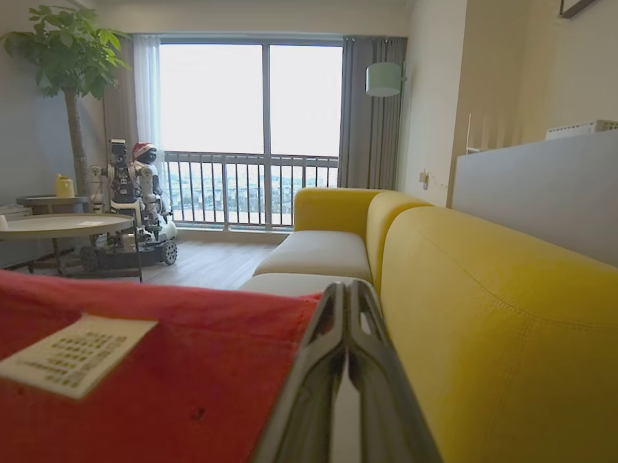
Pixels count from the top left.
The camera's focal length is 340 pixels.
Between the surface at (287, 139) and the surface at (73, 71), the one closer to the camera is the surface at (73, 71).
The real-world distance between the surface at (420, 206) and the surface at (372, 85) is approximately 1.54 metres.
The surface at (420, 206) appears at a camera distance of 1.43 metres.
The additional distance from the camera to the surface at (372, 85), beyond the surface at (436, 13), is 0.70 metres.
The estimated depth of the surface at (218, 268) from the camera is 2.71 metres.
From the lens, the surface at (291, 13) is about 2.94 metres away.
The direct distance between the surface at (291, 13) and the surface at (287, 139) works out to 1.07 metres.
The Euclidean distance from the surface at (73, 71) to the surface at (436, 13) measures 2.57 metres.
